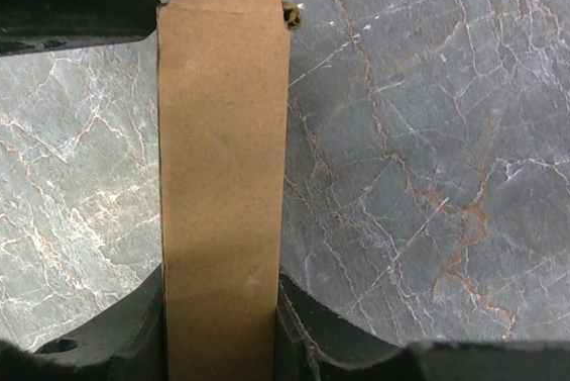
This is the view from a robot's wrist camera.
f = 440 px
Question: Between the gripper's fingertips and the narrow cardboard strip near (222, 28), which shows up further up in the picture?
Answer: The narrow cardboard strip near (222, 28)

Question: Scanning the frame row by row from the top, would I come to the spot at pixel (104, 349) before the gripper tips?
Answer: No

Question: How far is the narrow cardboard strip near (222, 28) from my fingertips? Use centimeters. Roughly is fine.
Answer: Approximately 9 centimeters

